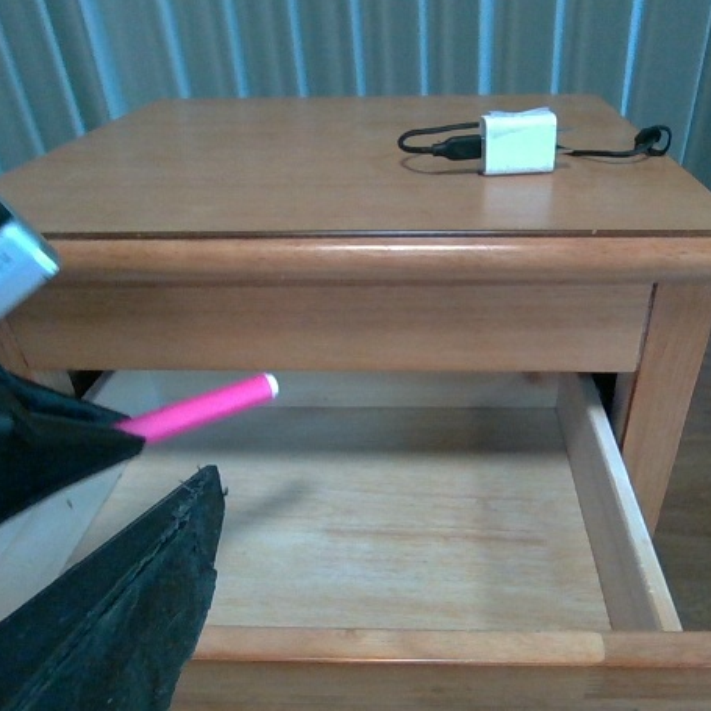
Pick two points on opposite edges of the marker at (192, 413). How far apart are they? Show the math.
Real size ≈ 7.7 cm
Edge pixels: (130, 434), (277, 385)
Size in pixels = sqrt((277 - 130)^2 + (434 - 385)^2) = 155 px
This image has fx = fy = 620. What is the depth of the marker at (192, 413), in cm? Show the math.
Distance from the camera = focal length * real size / size in pixels = 620 * 7.7 / 155 = 30.8 cm
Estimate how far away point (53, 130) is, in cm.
137.8
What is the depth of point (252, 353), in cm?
37.0
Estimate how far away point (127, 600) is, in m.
0.074
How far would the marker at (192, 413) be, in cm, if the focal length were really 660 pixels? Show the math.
Distance from the camera = focal length * real size / size in pixels = 660 * 7.7 / 155 = 32.8 cm
